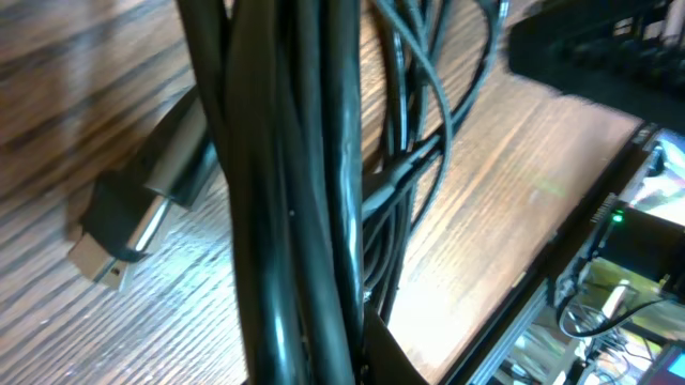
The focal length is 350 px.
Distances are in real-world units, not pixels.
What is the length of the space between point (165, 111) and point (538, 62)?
11.1 centimetres

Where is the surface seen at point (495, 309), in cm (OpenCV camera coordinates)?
(15.3, 11.7, 34.8)

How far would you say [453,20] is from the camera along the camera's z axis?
0.480 ft

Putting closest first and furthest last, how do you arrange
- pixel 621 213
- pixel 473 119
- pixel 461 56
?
1. pixel 461 56
2. pixel 473 119
3. pixel 621 213

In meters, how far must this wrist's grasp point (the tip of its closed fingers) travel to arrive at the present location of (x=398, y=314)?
0.14

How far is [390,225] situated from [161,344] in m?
0.10

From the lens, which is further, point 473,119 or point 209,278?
point 473,119

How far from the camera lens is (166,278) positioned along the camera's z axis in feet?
0.37

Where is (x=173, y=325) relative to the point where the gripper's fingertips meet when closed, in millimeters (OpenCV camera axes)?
(-58, 12, 25)

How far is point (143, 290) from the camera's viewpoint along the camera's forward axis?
4.27 inches

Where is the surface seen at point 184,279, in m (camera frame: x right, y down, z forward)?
(-0.053, 0.029, 0.116)

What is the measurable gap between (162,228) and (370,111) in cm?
8.6

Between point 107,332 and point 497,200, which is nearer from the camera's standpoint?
point 107,332

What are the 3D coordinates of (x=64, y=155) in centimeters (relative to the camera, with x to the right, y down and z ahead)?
(-6.6, -0.9, 8.2)

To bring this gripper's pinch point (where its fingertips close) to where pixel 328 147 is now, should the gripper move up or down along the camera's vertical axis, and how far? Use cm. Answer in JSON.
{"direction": "up", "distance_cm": 4.2}

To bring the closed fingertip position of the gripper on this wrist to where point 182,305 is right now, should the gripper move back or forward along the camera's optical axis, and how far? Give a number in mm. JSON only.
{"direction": "forward", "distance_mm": 24}

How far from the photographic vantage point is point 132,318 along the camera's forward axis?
0.11m

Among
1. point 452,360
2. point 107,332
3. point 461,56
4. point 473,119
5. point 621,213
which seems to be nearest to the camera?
point 107,332

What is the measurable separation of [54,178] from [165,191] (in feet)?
0.09

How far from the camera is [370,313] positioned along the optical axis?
3.18 inches

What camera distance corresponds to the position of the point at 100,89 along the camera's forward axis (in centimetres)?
8.1

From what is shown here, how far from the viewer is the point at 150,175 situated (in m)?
0.08

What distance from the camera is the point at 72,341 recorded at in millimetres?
101

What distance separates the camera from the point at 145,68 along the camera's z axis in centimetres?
8.5

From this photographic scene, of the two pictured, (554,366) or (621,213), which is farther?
(554,366)

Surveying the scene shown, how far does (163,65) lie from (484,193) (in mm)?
200
